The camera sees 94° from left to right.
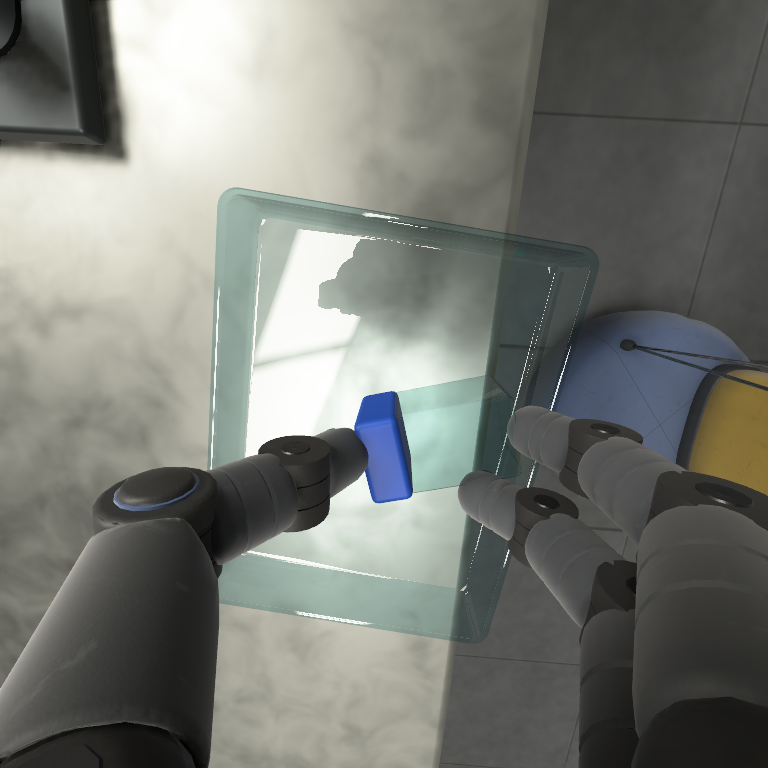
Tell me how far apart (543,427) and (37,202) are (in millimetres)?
391

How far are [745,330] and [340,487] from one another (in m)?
1.41

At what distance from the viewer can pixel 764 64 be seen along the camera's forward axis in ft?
2.86

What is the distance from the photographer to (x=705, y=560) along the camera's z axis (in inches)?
2.27

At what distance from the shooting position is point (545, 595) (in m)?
1.29

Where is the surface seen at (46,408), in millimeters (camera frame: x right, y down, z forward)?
(-303, 22, 320)

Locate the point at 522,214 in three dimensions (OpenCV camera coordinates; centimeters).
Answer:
(37.9, -46.4, 97.5)

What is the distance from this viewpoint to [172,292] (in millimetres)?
290

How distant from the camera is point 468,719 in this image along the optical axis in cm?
145.6

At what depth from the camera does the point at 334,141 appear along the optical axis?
0.848 ft

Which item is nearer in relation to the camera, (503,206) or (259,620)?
(503,206)

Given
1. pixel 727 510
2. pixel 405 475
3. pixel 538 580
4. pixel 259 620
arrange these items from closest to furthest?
pixel 727 510
pixel 405 475
pixel 259 620
pixel 538 580

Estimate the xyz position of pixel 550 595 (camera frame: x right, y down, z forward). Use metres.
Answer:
(0.602, 0.764, 1.288)

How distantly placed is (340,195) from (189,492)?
0.25 metres

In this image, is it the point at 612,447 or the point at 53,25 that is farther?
the point at 53,25

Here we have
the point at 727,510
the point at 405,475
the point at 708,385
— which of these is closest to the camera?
the point at 727,510

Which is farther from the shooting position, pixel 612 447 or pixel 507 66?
pixel 507 66

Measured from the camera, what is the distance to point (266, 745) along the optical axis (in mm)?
420

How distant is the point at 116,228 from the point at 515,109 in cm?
31.1

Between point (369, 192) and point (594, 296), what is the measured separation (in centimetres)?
98.0

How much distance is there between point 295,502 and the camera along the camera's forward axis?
0.356ft

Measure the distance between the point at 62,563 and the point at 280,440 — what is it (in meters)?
0.41

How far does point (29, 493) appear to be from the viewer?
34.3 cm
